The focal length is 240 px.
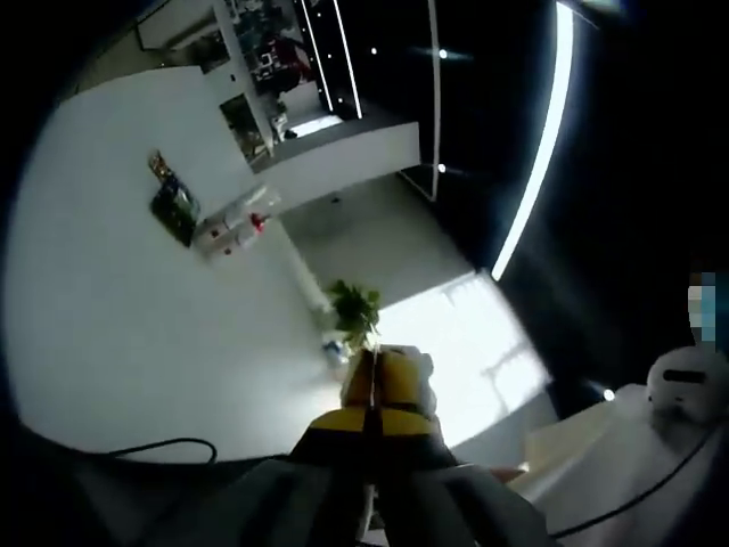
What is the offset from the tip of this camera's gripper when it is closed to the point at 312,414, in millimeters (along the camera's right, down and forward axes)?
(-178, 283, 499)

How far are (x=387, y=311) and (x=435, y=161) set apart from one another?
2.04 meters

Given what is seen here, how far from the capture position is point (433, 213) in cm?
339.2

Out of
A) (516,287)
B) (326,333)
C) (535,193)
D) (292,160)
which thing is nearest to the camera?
(326,333)

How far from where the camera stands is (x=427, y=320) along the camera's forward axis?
105.74 inches

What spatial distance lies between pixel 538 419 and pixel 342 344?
8.022 ft

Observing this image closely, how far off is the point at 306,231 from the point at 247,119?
1.93 metres

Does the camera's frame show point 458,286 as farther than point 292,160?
Yes

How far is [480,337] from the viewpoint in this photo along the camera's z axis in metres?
2.54

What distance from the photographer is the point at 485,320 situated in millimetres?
2628

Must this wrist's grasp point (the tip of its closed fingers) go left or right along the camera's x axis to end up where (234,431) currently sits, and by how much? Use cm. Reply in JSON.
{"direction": "left", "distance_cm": 21.2}

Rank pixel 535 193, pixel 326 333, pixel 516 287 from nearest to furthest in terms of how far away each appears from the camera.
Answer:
pixel 326 333 < pixel 535 193 < pixel 516 287

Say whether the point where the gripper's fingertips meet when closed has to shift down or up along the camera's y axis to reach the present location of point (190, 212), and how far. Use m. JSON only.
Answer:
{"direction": "up", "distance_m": 0.225}

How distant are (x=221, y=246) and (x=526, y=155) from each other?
271.5 centimetres

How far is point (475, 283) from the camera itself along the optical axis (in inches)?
112.44

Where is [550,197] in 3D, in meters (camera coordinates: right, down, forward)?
(1.704, -0.980, 1.731)

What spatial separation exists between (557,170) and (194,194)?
2.52 metres

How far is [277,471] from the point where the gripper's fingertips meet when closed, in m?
0.08

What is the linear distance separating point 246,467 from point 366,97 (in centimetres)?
539.7

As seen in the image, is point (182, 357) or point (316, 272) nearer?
point (182, 357)

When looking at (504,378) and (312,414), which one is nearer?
(312,414)

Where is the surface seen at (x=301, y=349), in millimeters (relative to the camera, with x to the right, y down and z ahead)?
(-261, 179, 810)

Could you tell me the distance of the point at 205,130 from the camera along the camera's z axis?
47.5 cm

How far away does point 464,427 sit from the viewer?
6.900 ft

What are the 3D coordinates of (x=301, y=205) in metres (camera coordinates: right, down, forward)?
(-1.180, -1.477, 3.512)

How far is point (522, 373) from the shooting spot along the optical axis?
2297mm

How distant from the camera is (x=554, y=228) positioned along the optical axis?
187.4 cm
